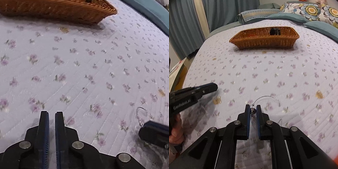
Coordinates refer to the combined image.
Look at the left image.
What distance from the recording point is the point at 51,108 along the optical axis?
152mm

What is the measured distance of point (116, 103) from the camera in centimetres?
20.2

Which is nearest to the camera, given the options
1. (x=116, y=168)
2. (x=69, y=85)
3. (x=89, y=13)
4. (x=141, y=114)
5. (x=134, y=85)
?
(x=116, y=168)

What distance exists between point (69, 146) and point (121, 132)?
103mm

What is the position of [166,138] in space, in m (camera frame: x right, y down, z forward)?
(0.091, 0.058, 0.136)

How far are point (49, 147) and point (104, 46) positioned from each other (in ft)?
0.77

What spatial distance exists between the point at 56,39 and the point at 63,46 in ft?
0.06

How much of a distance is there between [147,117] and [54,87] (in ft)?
0.48

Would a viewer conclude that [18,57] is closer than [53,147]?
No

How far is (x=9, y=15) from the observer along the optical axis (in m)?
0.23

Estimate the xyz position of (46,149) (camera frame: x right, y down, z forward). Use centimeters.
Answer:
(-2.1, 3.9, 8.0)

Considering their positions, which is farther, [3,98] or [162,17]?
[162,17]

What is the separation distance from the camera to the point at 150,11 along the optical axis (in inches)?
27.18

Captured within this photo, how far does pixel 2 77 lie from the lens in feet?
0.48

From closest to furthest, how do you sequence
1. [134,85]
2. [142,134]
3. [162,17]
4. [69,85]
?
[142,134], [69,85], [134,85], [162,17]

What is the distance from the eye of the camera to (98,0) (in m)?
0.36

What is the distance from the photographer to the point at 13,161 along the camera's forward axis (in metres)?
0.06

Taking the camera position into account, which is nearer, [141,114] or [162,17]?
[141,114]

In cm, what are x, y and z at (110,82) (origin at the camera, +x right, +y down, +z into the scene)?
(4.2, -0.3, 23.0)

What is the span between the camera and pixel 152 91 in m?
0.27

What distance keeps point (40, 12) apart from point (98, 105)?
0.21 meters

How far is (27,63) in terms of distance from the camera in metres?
0.18

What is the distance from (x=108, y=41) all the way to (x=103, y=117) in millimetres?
209
